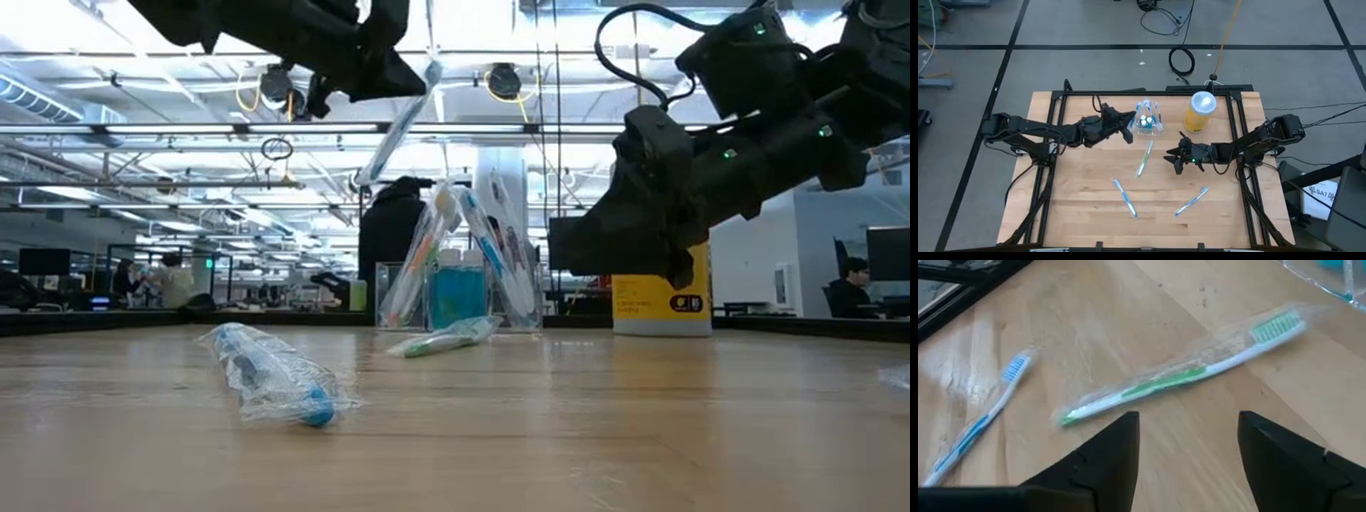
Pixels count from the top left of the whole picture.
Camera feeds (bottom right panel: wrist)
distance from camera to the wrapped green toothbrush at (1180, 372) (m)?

0.218 meters

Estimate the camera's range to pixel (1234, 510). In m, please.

0.153 meters

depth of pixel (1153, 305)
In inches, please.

11.2 inches

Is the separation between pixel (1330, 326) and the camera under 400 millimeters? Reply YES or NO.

YES

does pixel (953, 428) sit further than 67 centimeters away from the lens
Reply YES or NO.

NO

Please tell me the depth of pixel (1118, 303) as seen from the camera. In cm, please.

31.6 centimeters

